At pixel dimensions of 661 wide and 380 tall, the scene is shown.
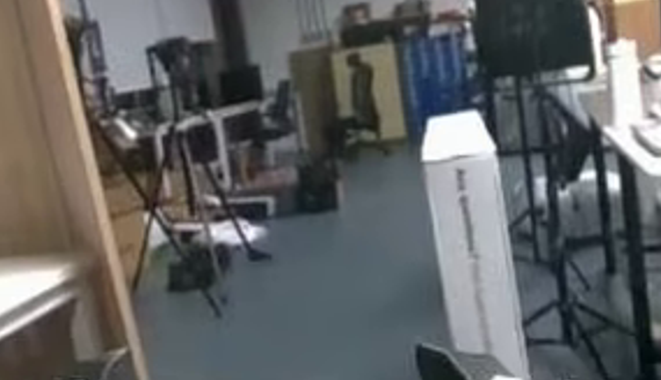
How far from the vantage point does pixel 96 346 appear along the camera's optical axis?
1435 mm

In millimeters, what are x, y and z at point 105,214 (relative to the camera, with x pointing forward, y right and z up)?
(1284, -390, -42)

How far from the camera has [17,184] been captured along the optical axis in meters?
1.702

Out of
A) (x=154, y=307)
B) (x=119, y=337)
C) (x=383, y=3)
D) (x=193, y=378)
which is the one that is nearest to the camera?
(x=119, y=337)

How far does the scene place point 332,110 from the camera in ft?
25.324

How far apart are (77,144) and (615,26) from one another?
19.978ft

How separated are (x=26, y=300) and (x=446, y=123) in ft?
3.170

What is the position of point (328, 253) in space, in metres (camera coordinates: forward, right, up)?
(4.258, -0.027, -0.351)

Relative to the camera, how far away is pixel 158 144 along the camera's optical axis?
4.983 meters

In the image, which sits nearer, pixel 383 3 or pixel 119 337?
pixel 119 337

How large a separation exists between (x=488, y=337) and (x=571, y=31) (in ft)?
3.733

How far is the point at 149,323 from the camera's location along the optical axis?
11.574 ft

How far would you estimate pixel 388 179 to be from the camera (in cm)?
625.0

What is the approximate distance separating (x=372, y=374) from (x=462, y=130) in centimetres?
134.2

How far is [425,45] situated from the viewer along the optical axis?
25.286ft

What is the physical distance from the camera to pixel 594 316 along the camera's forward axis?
8.446ft

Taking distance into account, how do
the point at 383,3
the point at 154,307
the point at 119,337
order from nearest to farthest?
the point at 119,337 → the point at 154,307 → the point at 383,3

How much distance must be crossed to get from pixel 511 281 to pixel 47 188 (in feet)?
3.430

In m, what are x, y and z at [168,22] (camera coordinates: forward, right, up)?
(7.118, -1.553, 1.596)

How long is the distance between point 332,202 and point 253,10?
3116 millimetres

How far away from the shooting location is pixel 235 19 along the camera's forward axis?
796.1 centimetres

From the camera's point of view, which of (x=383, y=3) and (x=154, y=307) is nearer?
(x=154, y=307)
